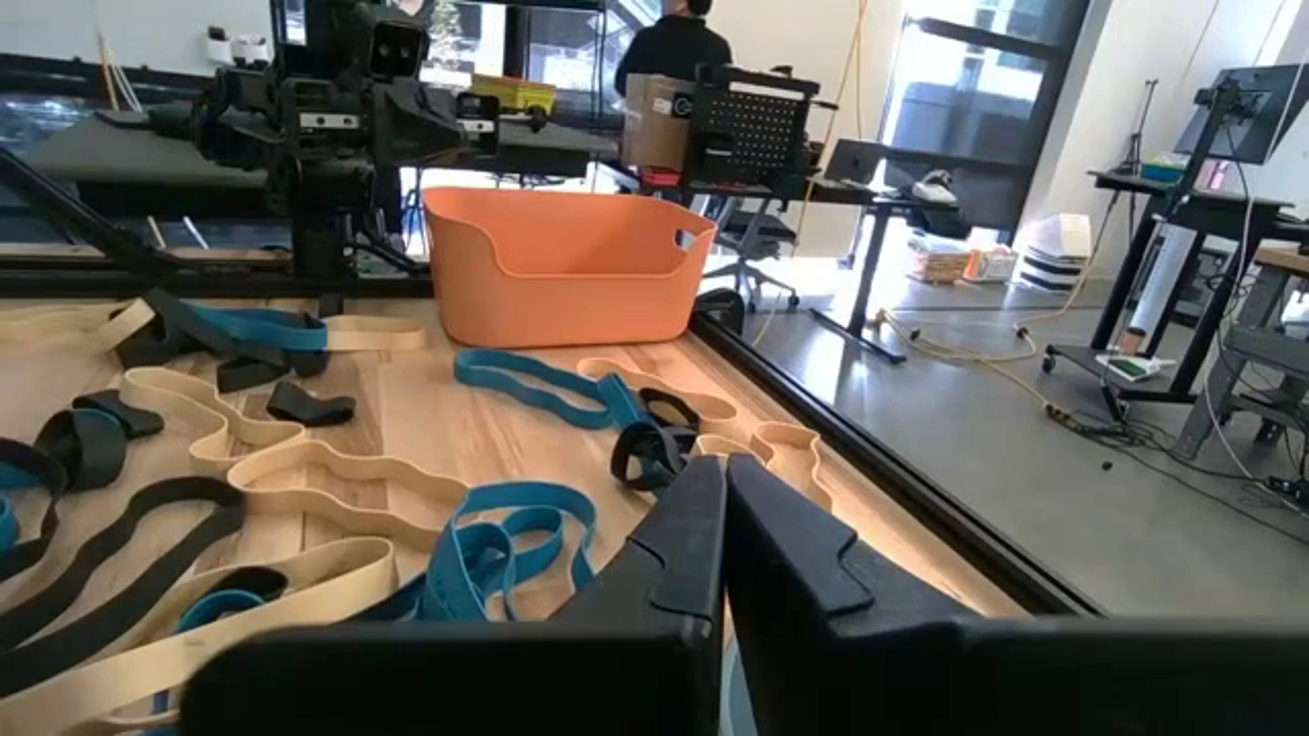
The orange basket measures 9.8 inches across.
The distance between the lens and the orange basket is 23.3 inches.
